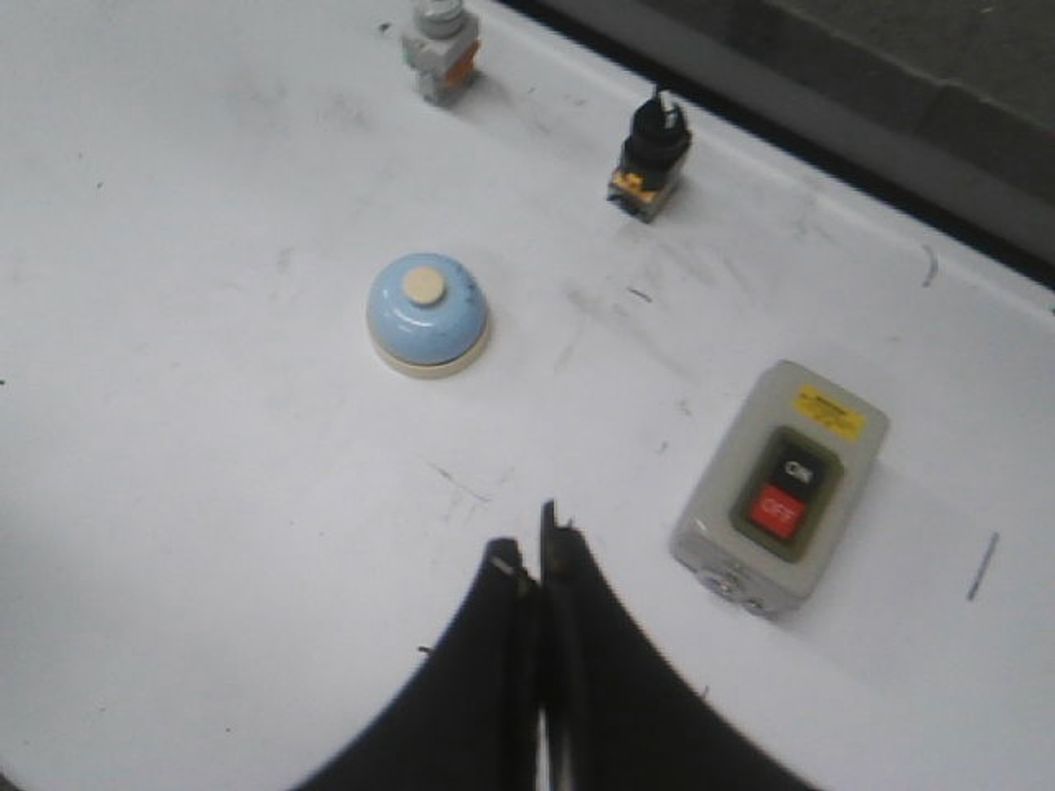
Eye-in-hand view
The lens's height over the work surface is 37.9 cm.
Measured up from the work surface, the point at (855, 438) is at 5.1 cm.
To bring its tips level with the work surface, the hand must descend 26.0 cm.
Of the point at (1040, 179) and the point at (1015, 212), the point at (1015, 212) is lower.
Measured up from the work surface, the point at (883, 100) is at 6.8 cm.
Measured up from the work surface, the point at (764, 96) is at 2.0 cm.
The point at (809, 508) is 5.4 cm above the work surface.
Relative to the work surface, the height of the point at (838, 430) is 5.2 cm.
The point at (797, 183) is 0.0 cm above the work surface.
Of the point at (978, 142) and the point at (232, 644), the point at (978, 142) is higher.
